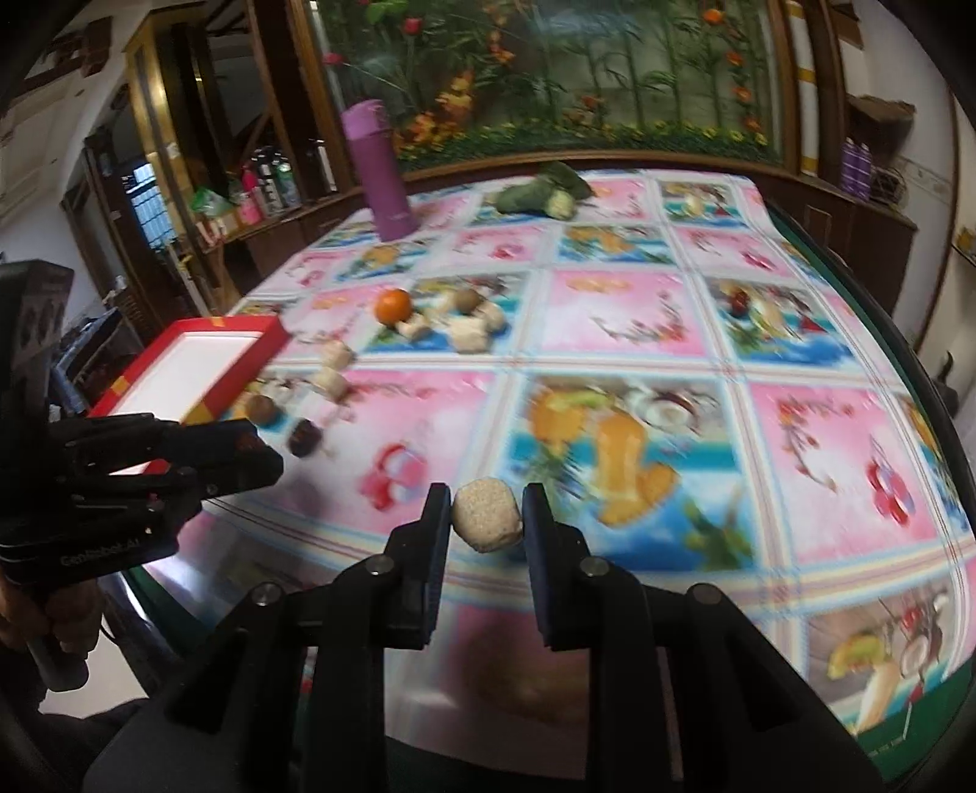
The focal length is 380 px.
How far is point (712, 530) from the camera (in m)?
0.138
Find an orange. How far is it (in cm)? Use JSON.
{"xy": [394, 307], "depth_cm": 30.2}
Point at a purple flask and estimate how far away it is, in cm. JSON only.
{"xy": [364, 122], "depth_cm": 39.2}
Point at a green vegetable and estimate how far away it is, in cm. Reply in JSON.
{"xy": [560, 174], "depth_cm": 44.1}
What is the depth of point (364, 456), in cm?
21.4
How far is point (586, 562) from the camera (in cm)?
7.5
